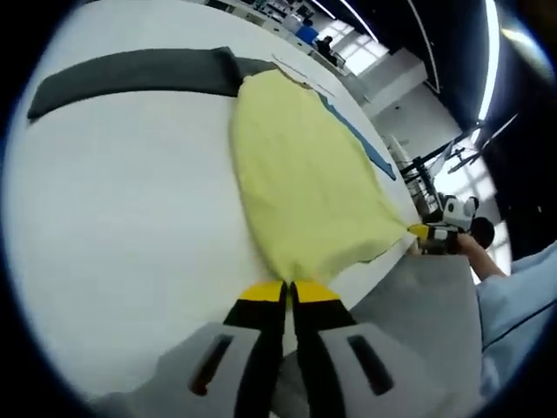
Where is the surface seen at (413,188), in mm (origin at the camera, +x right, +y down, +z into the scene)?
(1525, -185, 1824)

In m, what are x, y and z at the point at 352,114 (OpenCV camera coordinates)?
(0.258, -0.350, 0.626)

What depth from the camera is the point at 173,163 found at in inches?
4.54

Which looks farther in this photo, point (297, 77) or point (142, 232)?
point (297, 77)

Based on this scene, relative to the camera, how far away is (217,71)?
7.64 inches

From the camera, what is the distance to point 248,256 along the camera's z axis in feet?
0.413

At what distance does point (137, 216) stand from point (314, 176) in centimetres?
17.4

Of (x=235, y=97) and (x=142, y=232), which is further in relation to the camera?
(x=235, y=97)

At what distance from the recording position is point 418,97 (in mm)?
3391

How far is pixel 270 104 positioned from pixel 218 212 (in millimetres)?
169

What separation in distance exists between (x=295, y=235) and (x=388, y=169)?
1.880ft

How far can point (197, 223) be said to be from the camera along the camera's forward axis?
11.1 cm

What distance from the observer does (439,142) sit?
3.198m

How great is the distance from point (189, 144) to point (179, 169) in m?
0.027

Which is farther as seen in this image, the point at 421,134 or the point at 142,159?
the point at 421,134

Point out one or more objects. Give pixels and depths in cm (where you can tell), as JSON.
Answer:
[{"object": "dark grey strip", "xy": [131, 75]}, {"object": "yellow garment", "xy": [305, 184], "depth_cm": 18.6}, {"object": "white table", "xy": [113, 219]}]

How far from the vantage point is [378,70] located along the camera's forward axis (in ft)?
10.287

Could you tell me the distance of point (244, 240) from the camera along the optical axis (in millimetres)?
130
